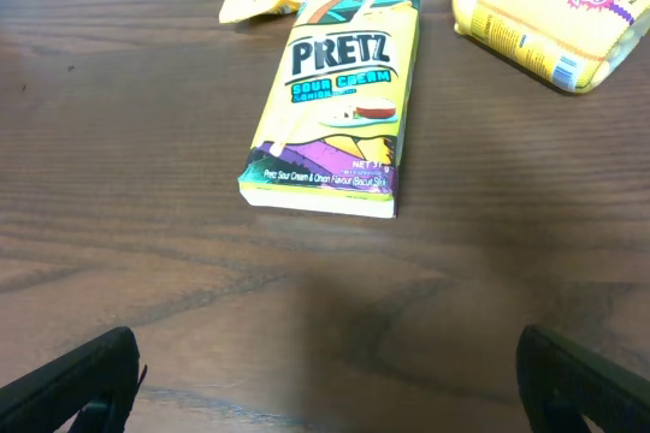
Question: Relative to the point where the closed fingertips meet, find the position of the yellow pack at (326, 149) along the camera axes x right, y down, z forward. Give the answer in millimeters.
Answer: (3, -66, 94)

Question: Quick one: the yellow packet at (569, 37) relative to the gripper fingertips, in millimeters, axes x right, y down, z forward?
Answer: (125, -124, 99)

